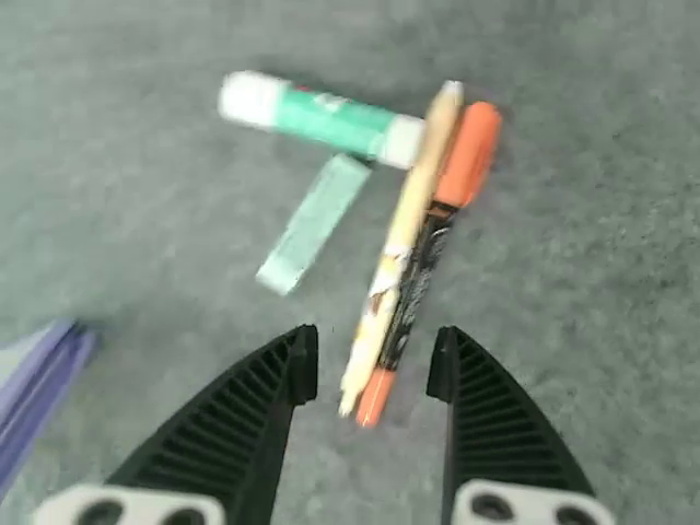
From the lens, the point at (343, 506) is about 225 millimetres away.
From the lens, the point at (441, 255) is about 209 millimetres away.
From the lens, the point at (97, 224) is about 237 millimetres away.
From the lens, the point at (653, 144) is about 193 millimetres away.
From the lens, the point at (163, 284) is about 233 millimetres away.
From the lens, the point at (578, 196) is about 199 millimetres away.
